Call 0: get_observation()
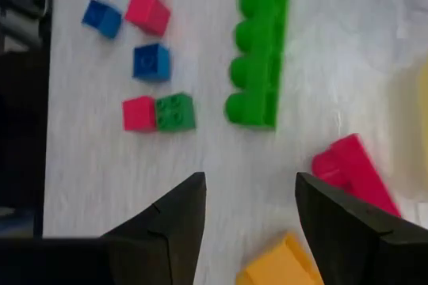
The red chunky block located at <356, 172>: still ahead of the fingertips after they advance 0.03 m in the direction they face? Yes.
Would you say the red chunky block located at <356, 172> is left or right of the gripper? Right.
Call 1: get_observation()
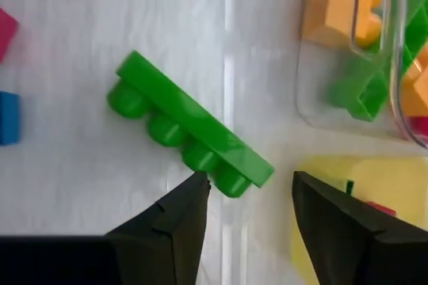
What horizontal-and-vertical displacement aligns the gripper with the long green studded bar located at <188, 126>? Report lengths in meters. Left: 0.035 m / up: 0.006 m.
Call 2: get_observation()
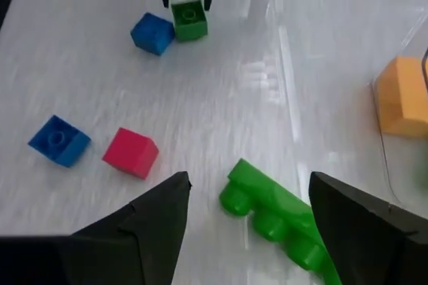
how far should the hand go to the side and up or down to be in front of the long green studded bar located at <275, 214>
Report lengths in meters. Right: 0.027 m / down: 0.060 m.
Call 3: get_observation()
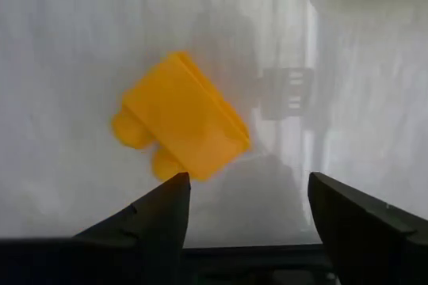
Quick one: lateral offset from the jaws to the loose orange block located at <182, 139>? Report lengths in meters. Left: 0.034 m.
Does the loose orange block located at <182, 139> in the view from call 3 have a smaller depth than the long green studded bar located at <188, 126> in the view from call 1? Yes.
